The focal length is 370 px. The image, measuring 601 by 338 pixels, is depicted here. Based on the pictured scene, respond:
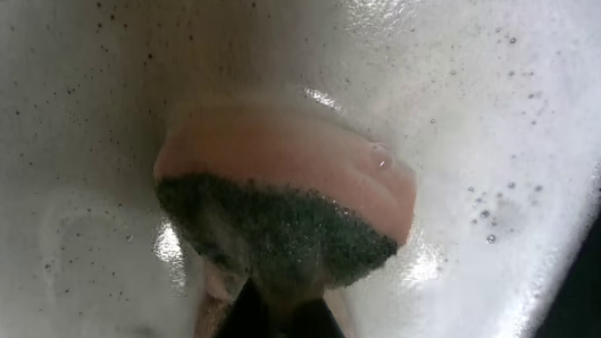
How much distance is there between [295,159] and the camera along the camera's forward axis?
3.42 inches

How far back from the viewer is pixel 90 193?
0.307 ft

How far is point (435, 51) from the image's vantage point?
0.279 feet

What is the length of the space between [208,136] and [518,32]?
75 millimetres

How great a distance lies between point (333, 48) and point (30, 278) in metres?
0.11

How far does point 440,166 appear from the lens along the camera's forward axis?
0.319ft

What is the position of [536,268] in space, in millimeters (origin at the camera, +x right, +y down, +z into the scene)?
(69, 29, 111)

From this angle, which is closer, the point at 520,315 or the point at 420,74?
the point at 420,74

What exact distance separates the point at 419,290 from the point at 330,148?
56mm

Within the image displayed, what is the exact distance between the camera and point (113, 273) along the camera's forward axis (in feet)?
0.34

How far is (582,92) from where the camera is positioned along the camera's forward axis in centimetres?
9.1

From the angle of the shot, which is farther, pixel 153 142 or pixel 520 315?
pixel 520 315

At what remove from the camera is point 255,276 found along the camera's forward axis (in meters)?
0.09

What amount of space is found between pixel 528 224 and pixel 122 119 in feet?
0.36

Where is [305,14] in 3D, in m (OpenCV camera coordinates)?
(0.001, -0.034, 0.080)

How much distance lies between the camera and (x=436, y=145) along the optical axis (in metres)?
0.10

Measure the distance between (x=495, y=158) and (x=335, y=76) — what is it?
0.155ft

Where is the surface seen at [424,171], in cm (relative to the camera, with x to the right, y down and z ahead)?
(3.2, 0.1, 9.8)

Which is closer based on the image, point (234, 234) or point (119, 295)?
point (234, 234)

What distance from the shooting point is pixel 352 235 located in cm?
9.0

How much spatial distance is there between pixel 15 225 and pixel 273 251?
72 millimetres
